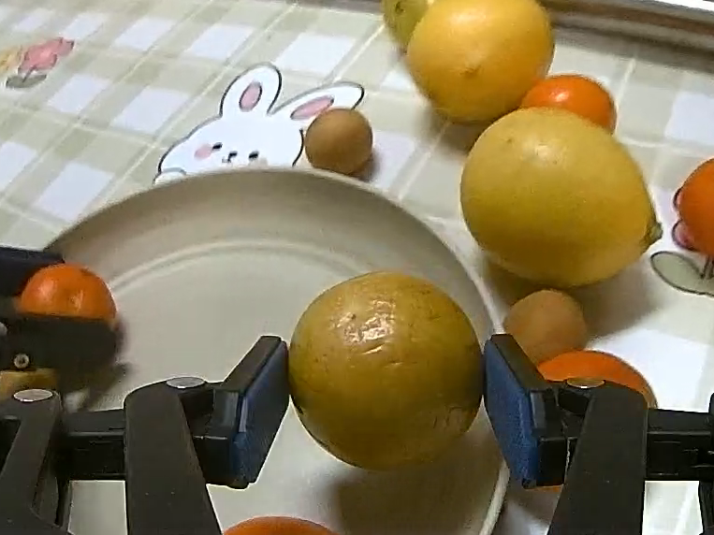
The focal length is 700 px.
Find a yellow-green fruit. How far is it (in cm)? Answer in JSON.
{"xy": [386, 368], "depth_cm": 12.9}
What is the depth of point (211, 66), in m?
0.365
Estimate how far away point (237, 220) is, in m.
0.255
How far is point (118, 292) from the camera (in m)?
0.251
